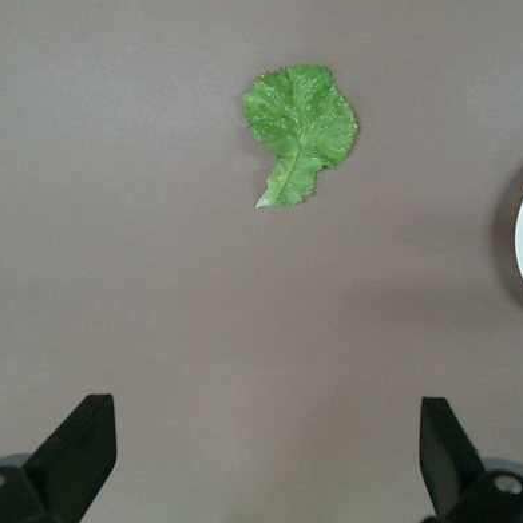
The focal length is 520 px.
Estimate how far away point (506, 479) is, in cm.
10.6
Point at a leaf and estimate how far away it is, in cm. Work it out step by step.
Pixel: (297, 111)
Edges: (292, 67), (311, 193)
Size in the image = √((311 − 292)² + (193 − 67)²) = 127 px
True size ≈ 14.1 cm
Depth = focal length × true size / size in the image = 520 × 14.1 / 127 = 57.7 cm
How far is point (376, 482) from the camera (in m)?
0.65
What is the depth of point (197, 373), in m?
0.64
